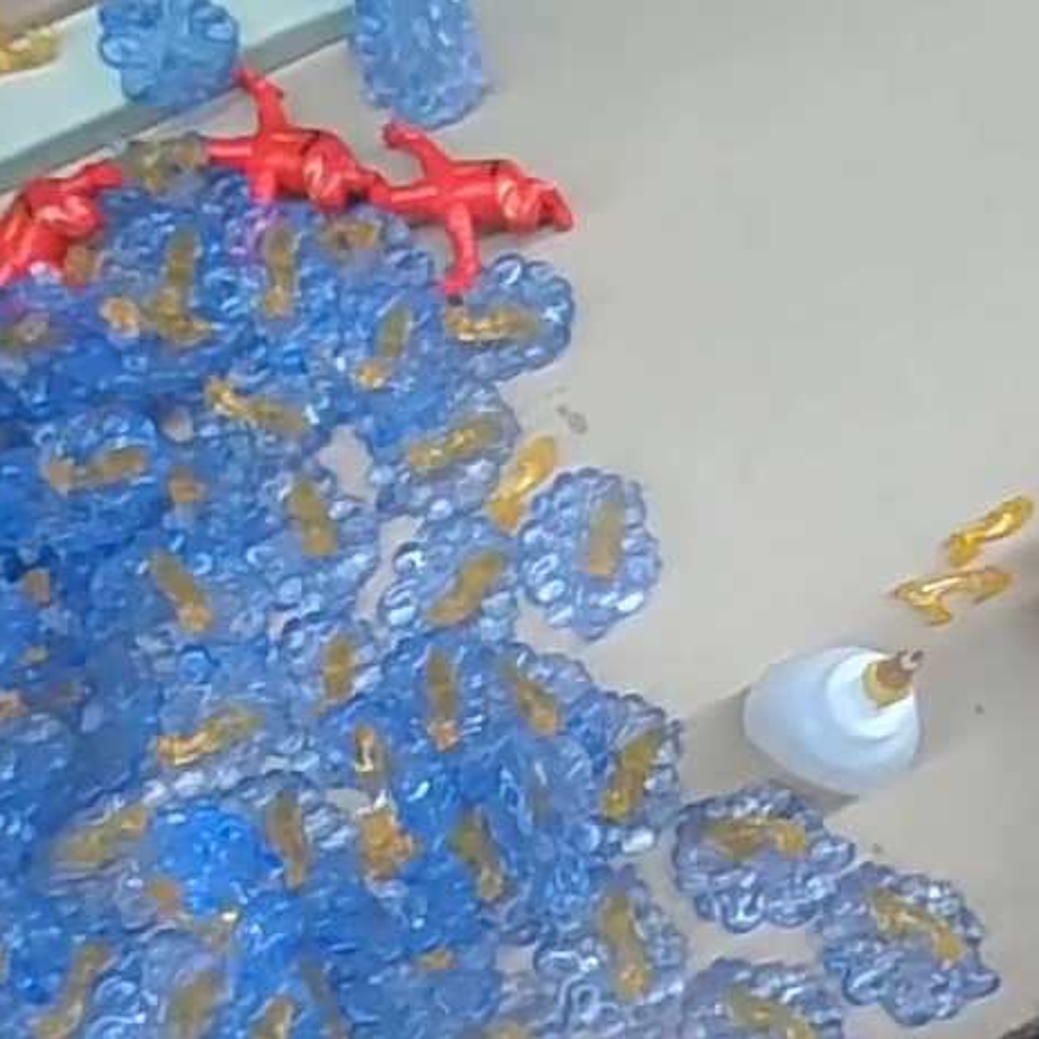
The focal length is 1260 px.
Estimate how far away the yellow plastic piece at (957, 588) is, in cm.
29.2
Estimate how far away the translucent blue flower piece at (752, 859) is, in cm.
27.8
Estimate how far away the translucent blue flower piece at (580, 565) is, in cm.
28.9
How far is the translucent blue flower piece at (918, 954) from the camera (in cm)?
27.6
